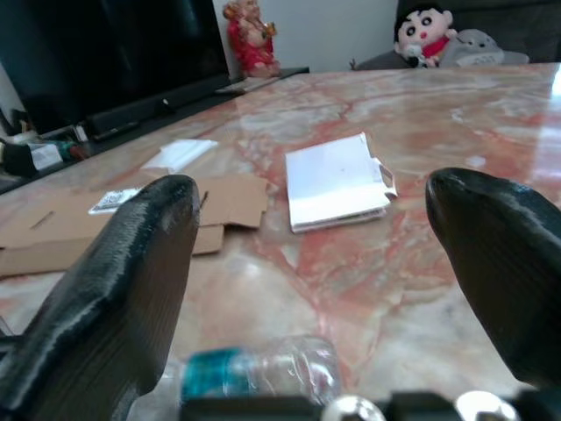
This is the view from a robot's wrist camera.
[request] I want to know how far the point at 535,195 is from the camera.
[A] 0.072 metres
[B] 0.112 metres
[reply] [A] 0.072 metres
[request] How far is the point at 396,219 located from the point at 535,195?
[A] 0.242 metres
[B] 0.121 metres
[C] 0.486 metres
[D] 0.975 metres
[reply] [A] 0.242 metres
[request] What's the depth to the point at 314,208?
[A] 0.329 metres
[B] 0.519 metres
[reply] [A] 0.329 metres
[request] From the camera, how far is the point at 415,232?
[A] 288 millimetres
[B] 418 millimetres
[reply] [A] 288 millimetres
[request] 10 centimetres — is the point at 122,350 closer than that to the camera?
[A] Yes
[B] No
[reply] [A] Yes
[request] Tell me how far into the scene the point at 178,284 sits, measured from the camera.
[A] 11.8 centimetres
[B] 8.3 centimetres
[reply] [B] 8.3 centimetres
